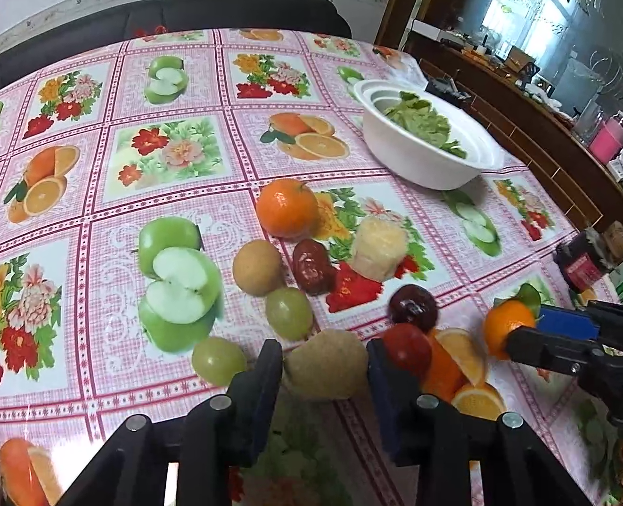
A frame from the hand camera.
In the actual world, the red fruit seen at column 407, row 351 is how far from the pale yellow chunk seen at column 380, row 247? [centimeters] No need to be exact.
Approximately 6 cm
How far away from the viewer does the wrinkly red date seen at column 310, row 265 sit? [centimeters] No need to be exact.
Approximately 15 cm
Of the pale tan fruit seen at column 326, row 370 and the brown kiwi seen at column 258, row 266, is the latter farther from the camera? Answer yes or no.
Yes
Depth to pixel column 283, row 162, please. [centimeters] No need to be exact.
Approximately 22 cm
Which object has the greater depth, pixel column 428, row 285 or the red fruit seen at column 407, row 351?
Pixel column 428, row 285
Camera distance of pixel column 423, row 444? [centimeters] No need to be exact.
Approximately 6 cm
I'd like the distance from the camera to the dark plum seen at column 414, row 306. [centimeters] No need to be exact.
Approximately 14 cm
